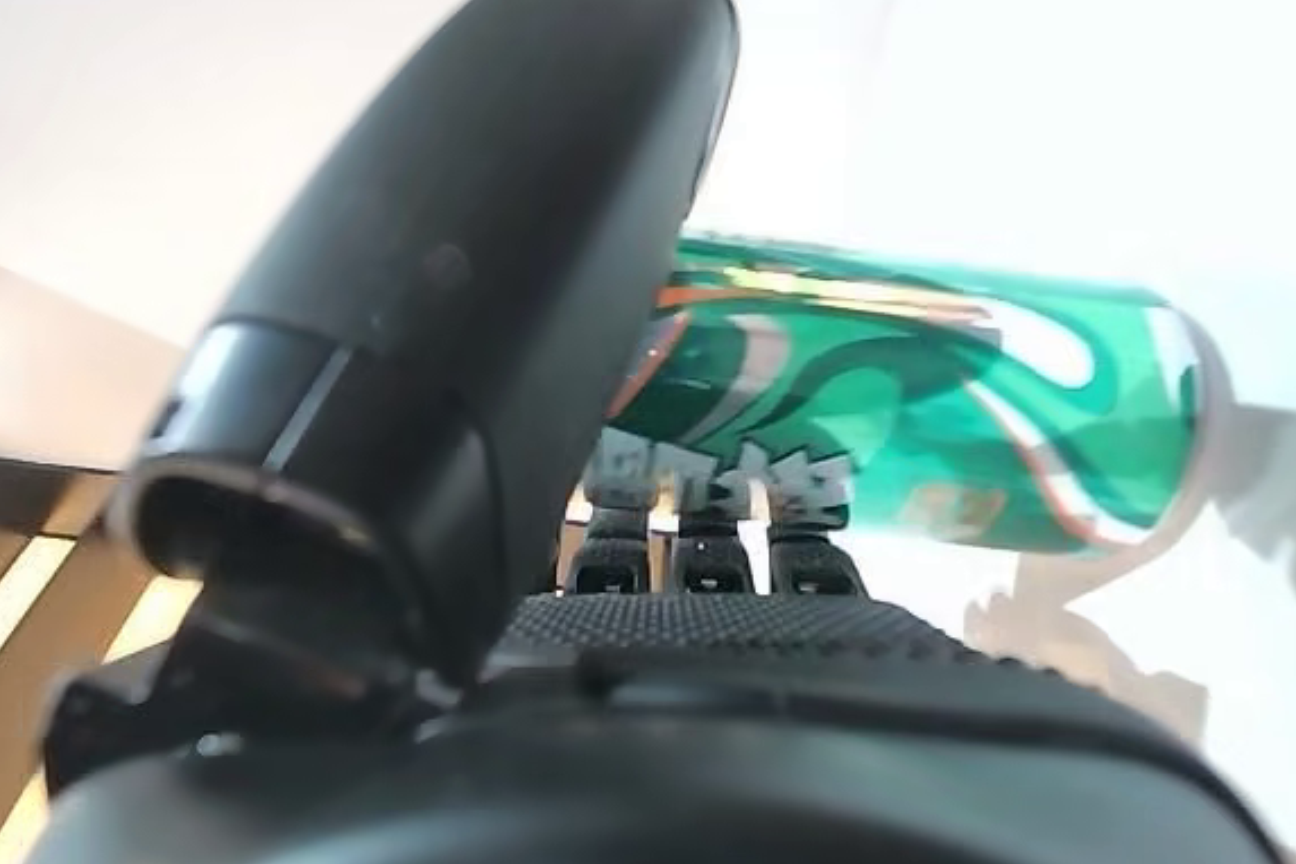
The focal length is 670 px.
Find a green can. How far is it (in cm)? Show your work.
Position in the image: (969, 405)
Edge pixels: (884, 524), (915, 266)
Apparent span = √((915 − 884)² + (524 − 266)²) = 260 px
True span ≈ 5.2 cm
Distance from the camera = focal length × true span / apparent span = 670 × 5.2 / 260 = 13.4 cm
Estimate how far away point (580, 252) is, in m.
0.062
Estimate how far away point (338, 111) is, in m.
0.403
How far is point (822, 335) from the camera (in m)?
0.126
